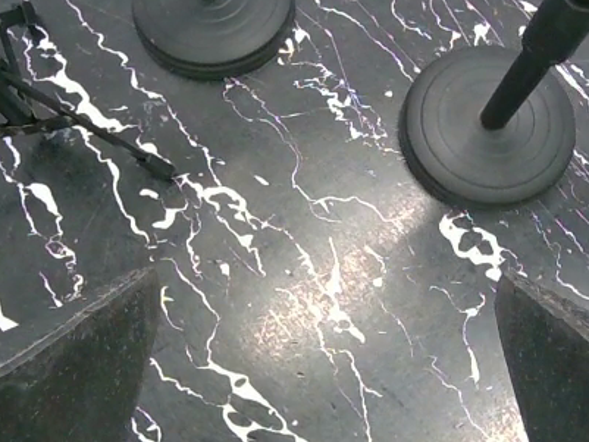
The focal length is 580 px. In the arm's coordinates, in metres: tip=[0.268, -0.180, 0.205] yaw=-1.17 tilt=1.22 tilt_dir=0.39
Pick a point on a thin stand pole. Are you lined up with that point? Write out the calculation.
Thin stand pole: at (569, 12)
Where the gripper would land if lowered vertically: (315, 358)
Offset right in the picture ≈ 0.098 m
Offset up in the picture ≈ 0.123 m
Picture right, in the arm's axes = (cos(yaw), sin(yaw)) = (cos(-1.17), sin(-1.17)) = (0.390, -0.921)
Picture up, in the arm's axes = (-sin(yaw), cos(yaw)) = (0.921, 0.390)
Move = offset right * picture right + offset up * picture up = 0.098 * (0.390, -0.921) + 0.123 * (0.921, 0.390) = (0.152, -0.042) m
Target = tip + move = (0.268, -0.180) + (0.152, -0.042) = (0.420, -0.222) m
Distance to move = sqrt(0.152^2 + (-0.042)^2) = 0.158 m
Lined up (within 0.02 m)? 0.158 >= 0.02, so no
